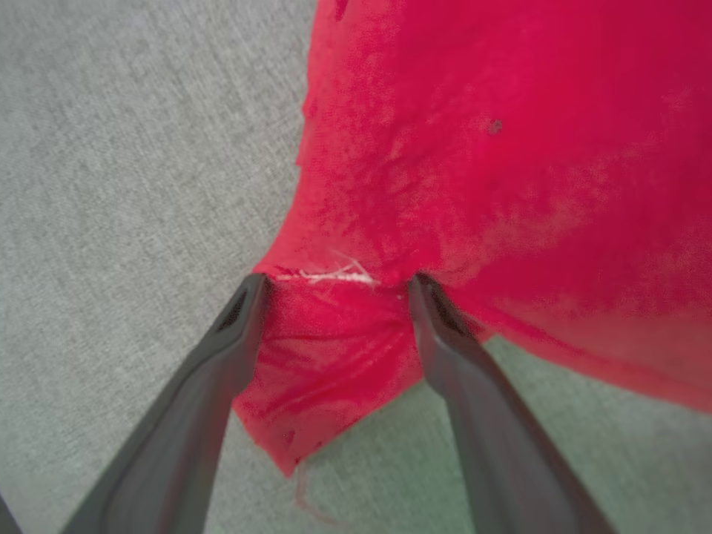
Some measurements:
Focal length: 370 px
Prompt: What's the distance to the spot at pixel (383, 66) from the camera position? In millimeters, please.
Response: I'd say 88 millimeters.

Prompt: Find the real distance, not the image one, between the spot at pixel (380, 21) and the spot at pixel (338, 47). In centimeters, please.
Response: approx 1.2 centimeters

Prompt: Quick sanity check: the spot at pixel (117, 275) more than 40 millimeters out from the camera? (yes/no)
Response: Yes.

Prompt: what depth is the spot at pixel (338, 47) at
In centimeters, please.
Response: Somewhere near 8.9 centimeters.

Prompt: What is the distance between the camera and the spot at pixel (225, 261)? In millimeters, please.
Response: Depth: 102 millimeters.

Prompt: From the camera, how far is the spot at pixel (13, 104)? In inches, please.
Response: That's 3.8 inches.

